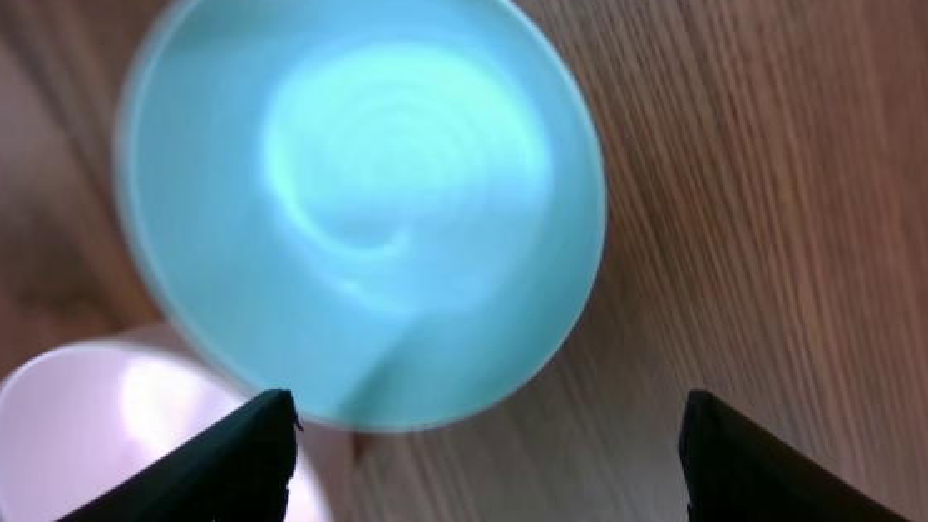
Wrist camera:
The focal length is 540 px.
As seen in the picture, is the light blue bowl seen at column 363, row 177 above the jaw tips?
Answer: Yes.
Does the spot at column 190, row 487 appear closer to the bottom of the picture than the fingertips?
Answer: Yes.
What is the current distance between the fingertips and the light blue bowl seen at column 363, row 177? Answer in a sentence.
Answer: The Euclidean distance from the gripper fingertips to the light blue bowl seen at column 363, row 177 is 0.103 m.
